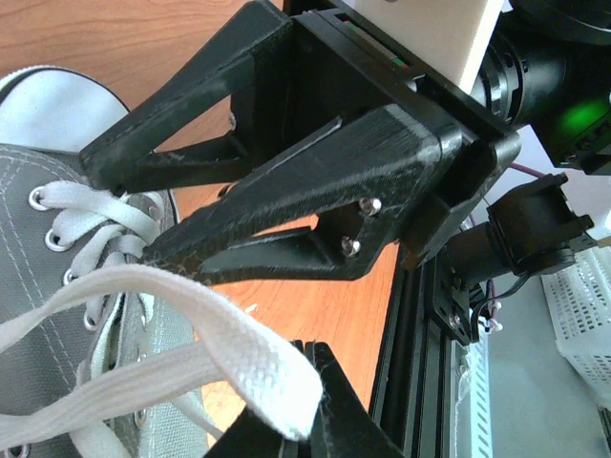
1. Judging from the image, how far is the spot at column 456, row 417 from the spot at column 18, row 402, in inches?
13.2 in
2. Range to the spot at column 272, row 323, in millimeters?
237 mm
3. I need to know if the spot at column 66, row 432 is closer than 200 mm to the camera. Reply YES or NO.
YES
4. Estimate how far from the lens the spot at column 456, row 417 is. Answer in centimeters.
33.2 cm
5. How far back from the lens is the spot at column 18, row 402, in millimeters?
112 mm
